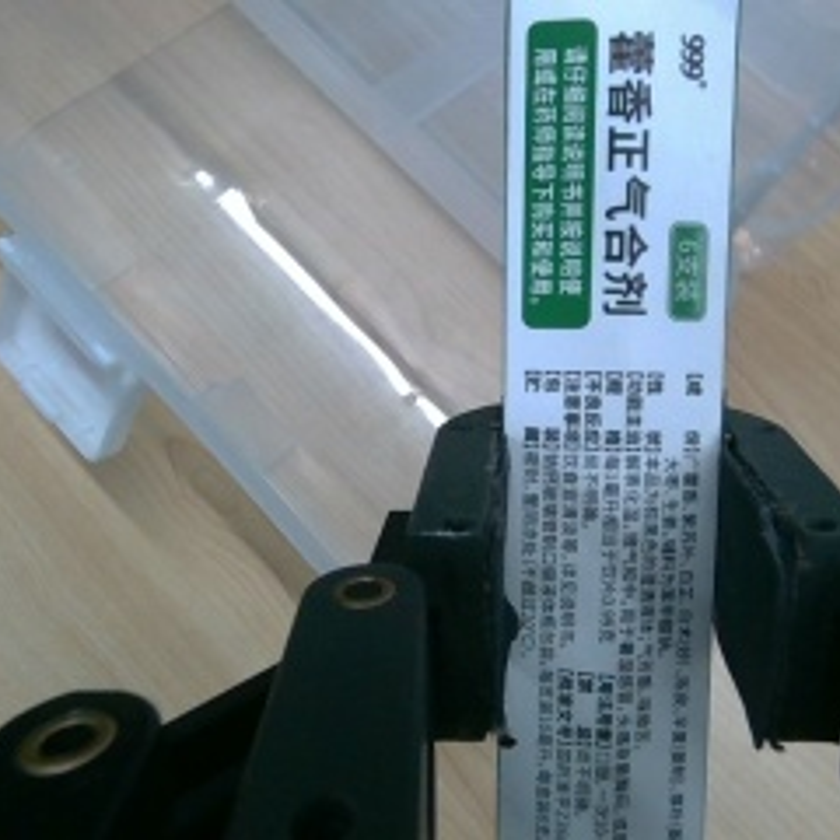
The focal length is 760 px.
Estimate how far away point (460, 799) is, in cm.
30.6
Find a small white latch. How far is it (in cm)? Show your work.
Position in the image: (99, 411)
Edge pixels: (5, 276), (124, 432)
Size in the image = √((124 - 5)² + (432 - 276)²) = 196 px
Real size ≈ 7.2 cm
Depth = focal length × real size / size in the image = 760 × 7.2 / 196 = 27.9 cm
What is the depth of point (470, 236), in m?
0.383
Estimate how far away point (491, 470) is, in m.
0.086
